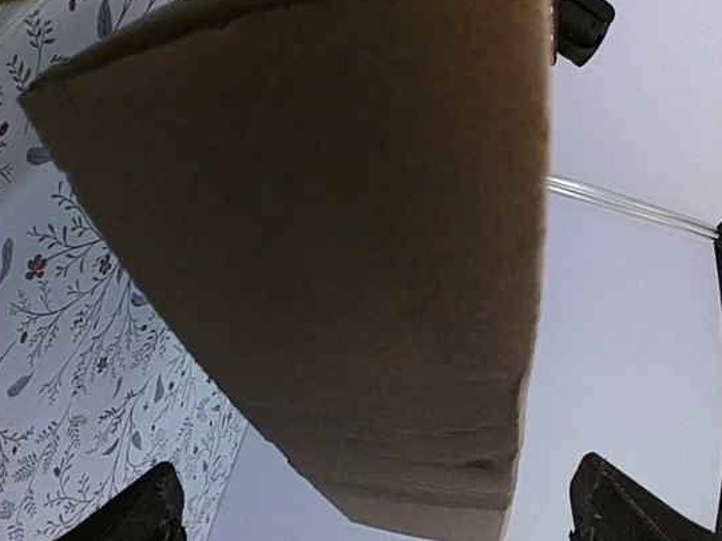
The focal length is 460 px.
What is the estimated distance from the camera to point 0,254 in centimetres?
21.5

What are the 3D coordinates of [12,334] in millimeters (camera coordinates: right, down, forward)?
(-227, 44, 236)

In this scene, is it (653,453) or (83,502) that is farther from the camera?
(653,453)

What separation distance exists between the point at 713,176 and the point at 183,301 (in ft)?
3.597

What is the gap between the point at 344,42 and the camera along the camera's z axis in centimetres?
3.0

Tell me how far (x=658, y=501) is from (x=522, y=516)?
0.755 meters

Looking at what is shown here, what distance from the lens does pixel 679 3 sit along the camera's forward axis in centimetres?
50.9

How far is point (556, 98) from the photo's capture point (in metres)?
0.784

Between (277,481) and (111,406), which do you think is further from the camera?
(277,481)

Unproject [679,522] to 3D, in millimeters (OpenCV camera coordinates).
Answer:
(59, 48, 61)

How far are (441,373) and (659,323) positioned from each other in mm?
1004

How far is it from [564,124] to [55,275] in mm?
898

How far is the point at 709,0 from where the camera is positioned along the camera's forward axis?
18.89 inches

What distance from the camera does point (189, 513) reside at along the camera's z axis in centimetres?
57.5

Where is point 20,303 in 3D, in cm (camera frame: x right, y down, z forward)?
(-22.1, 2.3, 23.9)

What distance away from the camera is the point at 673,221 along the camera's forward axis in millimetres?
924

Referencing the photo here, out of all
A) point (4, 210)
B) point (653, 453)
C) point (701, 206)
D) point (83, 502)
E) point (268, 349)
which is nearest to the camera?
point (268, 349)

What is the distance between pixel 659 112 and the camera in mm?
710

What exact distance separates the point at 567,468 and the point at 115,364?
29.19 inches

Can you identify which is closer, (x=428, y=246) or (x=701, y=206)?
(x=428, y=246)

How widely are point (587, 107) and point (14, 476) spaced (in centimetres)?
99.2

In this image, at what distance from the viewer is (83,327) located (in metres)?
0.309

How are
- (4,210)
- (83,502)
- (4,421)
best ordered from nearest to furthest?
(4,210)
(4,421)
(83,502)
